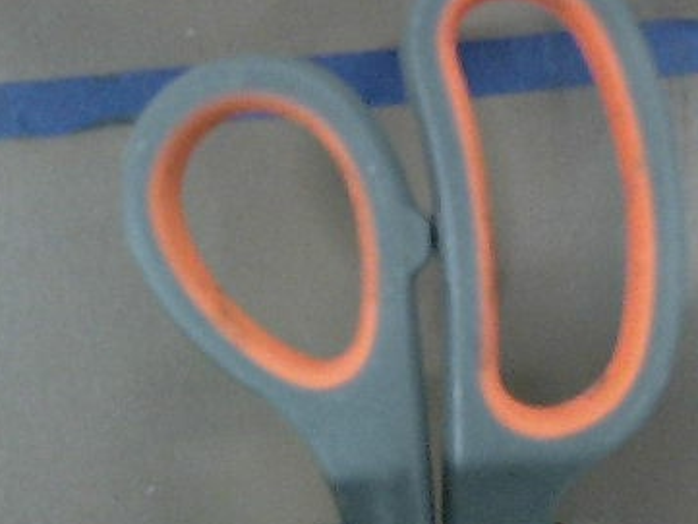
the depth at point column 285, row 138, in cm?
17.7
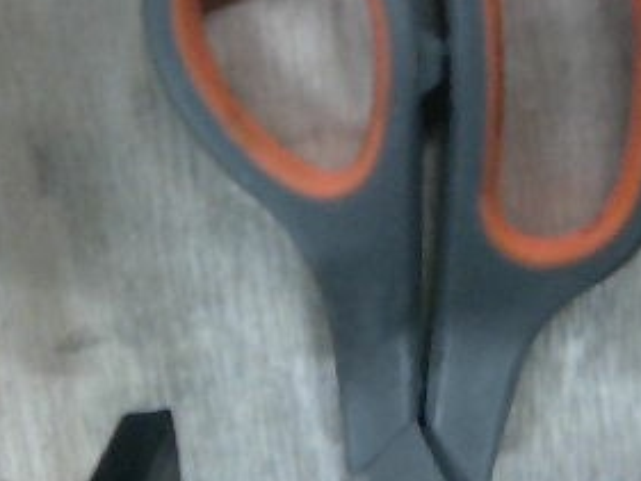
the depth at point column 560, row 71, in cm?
16.1
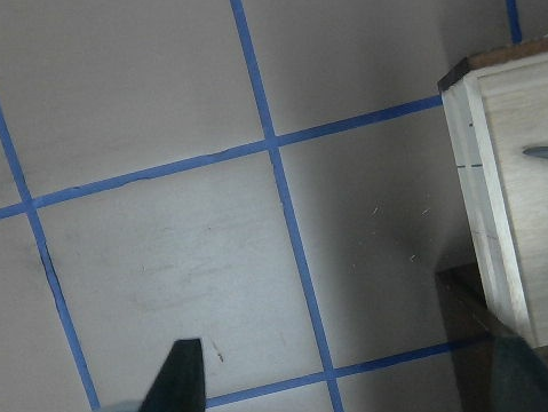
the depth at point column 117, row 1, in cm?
50.8
